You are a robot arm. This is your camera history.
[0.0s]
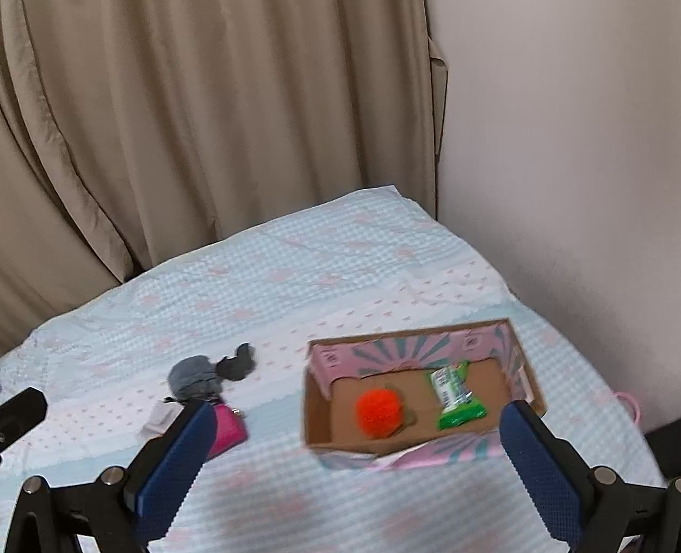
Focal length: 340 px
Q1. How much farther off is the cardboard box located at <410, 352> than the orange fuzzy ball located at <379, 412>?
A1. About 6.9 cm further away.

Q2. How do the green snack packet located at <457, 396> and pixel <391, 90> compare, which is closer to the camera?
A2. The green snack packet located at <457, 396> is nearer.

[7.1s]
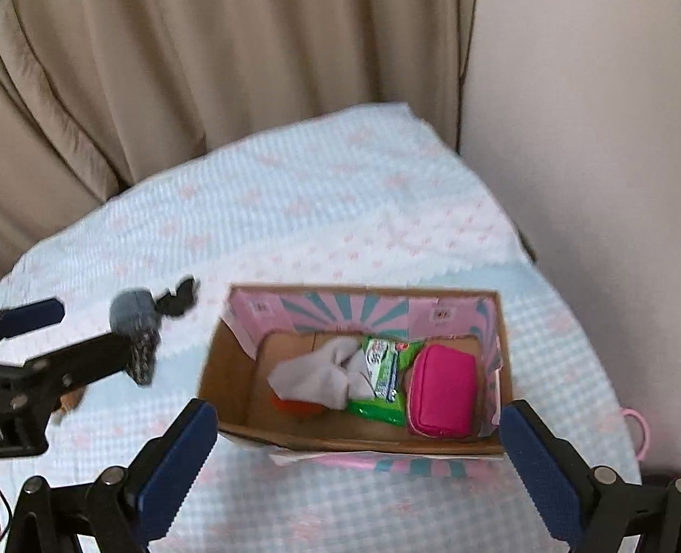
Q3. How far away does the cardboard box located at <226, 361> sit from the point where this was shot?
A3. It's about 38.0 cm away.

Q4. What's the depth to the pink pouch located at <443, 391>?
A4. I'd say 33.6 cm.

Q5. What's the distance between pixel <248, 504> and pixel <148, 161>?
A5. I get 92.8 cm.

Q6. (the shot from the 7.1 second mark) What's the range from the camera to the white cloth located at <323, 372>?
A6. The camera is 35.6 cm from the white cloth located at <323, 372>.

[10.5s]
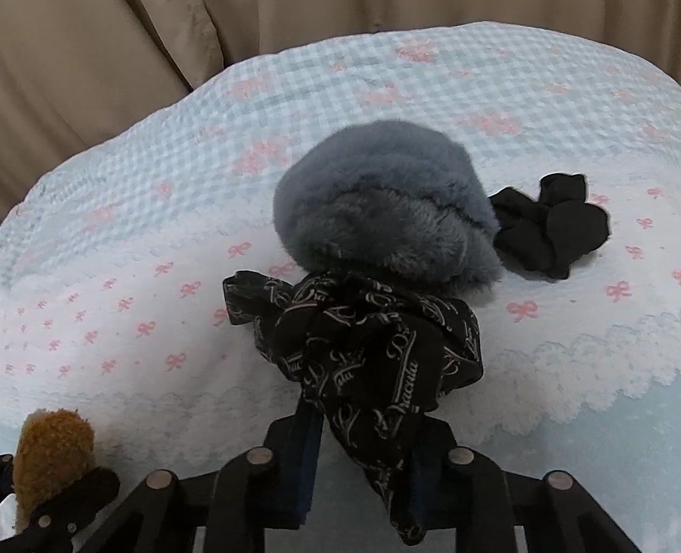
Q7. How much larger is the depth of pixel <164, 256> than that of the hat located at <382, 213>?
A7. Roughly 11.6 cm.

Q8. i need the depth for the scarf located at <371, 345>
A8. Somewhere near 10.0 cm.

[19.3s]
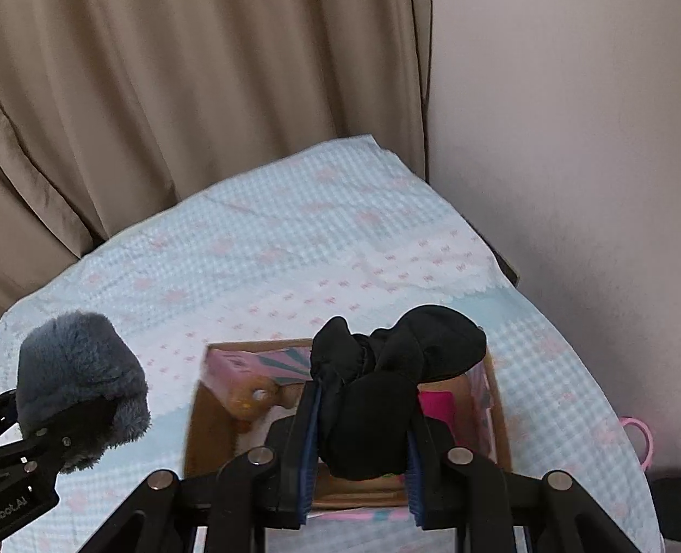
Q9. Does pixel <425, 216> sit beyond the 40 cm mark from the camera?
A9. yes

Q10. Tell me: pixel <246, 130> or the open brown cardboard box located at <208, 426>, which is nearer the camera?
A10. The open brown cardboard box located at <208, 426>, I think.

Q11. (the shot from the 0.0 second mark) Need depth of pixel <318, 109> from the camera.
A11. The depth is 90.9 cm.

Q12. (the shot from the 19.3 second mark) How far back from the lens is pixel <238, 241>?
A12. Close to 65.0 cm.

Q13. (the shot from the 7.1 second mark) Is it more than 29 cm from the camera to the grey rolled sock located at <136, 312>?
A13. yes

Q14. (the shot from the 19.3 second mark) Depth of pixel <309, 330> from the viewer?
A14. 48.8 cm, roughly.

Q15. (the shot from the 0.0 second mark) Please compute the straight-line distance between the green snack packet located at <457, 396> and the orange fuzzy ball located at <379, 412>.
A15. Straight line: 12.0 cm.

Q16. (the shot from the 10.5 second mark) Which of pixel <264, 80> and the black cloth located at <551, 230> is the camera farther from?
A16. Pixel <264, 80> lies farther out.

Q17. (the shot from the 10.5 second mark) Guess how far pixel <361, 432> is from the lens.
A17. It's about 8.7 cm away.

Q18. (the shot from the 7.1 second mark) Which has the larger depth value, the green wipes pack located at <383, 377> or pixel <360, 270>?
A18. Pixel <360, 270>, it's more distant.

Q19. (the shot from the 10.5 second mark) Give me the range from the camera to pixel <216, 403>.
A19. Pixel <216, 403> sits about 15.0 cm away.

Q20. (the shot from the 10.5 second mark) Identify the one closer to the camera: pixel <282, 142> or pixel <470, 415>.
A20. Closer: pixel <470, 415>

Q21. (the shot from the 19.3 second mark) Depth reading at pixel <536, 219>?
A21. 59.2 cm from the camera.

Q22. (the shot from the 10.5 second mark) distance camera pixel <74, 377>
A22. Approximately 18.2 cm.

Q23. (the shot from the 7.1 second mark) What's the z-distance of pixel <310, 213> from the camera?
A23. It's 61.6 cm away.

